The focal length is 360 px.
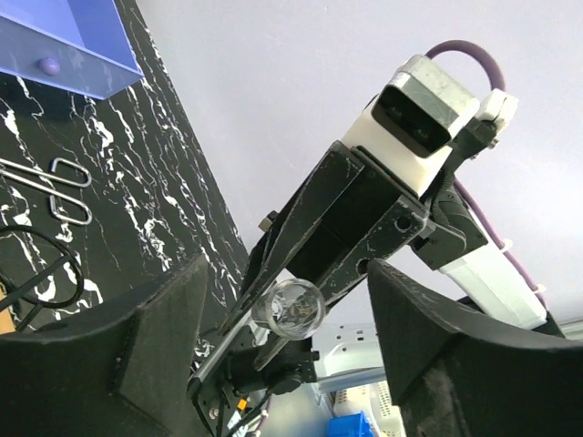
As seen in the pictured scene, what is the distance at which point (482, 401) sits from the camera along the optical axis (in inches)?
2.58

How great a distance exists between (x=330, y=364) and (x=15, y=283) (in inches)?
14.27

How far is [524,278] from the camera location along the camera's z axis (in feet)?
1.349

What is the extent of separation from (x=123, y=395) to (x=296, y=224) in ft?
0.447

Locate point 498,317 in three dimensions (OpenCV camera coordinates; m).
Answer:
(0.239, 0.111, 0.409)

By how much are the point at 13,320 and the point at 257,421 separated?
40.3 cm

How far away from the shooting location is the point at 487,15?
62.3 centimetres

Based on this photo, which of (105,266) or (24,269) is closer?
(24,269)

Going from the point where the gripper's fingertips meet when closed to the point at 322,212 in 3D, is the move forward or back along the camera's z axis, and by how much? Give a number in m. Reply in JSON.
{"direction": "forward", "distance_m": 0.053}

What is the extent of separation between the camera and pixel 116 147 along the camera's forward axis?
1.618 ft

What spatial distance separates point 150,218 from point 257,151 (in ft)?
1.058

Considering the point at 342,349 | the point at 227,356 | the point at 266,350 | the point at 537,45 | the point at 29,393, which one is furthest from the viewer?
the point at 537,45

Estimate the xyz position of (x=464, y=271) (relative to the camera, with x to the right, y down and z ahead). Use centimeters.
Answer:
(18.1, 5.3, 37.3)

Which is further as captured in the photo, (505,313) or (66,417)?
(505,313)

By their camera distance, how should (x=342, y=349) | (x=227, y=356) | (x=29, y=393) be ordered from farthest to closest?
(x=227, y=356), (x=342, y=349), (x=29, y=393)

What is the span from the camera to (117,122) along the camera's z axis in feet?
1.691

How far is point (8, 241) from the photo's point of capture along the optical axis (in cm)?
31.7

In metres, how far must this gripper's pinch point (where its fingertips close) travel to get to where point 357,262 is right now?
0.065

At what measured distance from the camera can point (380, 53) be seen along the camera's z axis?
2.211 ft

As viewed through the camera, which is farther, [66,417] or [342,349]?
[342,349]

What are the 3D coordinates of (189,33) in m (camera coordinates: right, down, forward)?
(-0.218, -0.397, 0.741)

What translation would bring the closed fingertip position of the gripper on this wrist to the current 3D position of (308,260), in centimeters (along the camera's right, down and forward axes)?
(1.2, 0.6, 8.5)

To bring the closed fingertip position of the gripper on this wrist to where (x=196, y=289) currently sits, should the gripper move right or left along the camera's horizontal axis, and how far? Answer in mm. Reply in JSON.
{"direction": "left", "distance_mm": 35}

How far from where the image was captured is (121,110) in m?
0.532

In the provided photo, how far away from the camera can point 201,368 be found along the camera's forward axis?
49.6 cm

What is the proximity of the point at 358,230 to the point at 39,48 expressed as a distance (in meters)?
0.379

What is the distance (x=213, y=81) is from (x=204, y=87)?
2.5 cm
